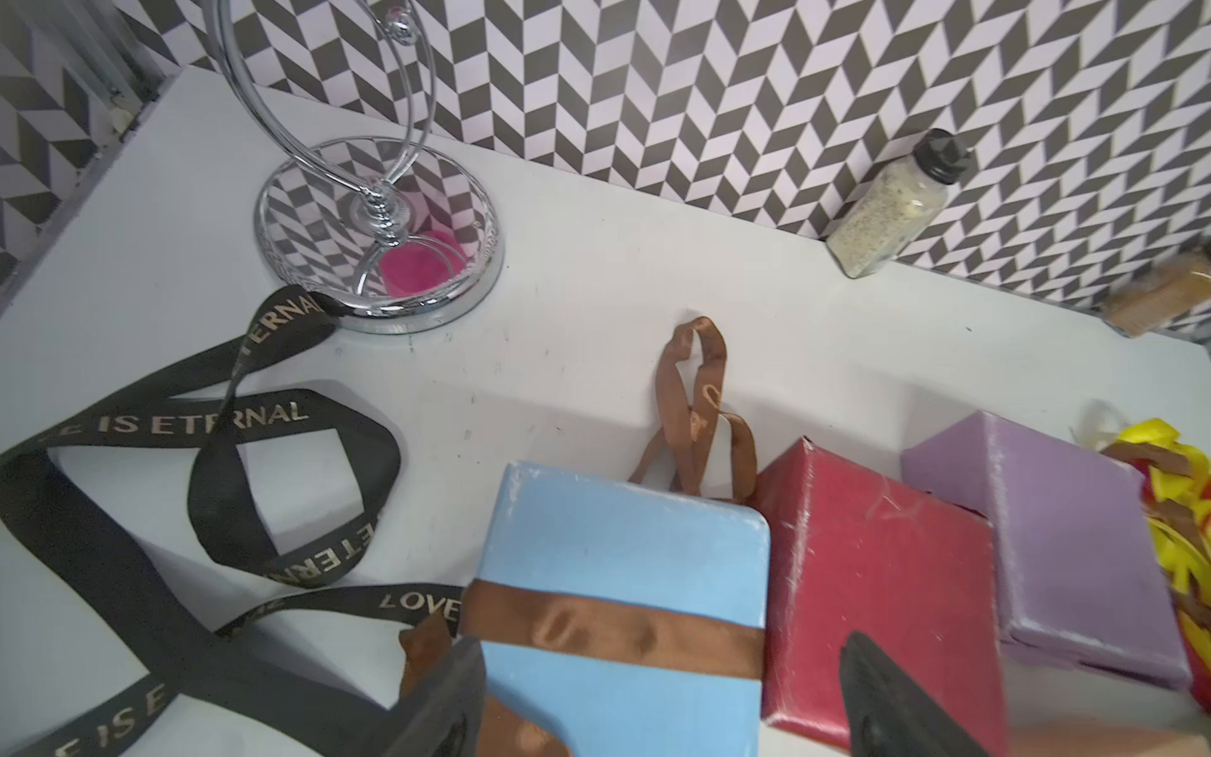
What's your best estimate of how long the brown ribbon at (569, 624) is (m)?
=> 0.138 metres
